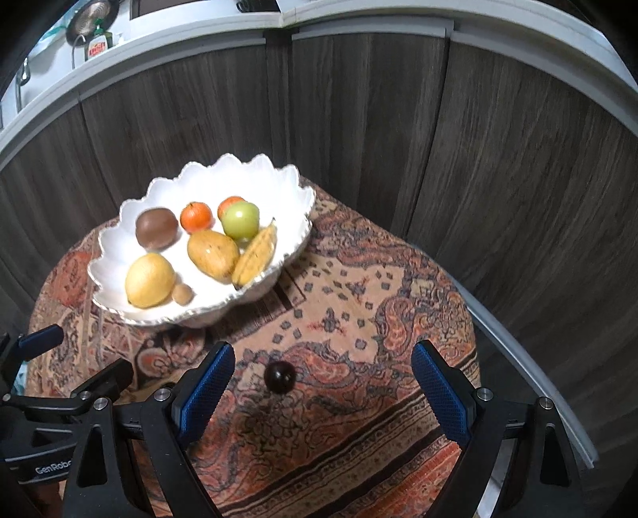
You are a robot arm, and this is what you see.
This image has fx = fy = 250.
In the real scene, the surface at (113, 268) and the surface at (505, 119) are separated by 47.2 cm, point to point.
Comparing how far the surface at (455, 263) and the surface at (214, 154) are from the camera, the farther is the surface at (214, 154).
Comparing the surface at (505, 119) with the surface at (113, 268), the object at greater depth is the surface at (113, 268).
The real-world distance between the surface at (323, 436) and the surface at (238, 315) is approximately 14.1 cm.
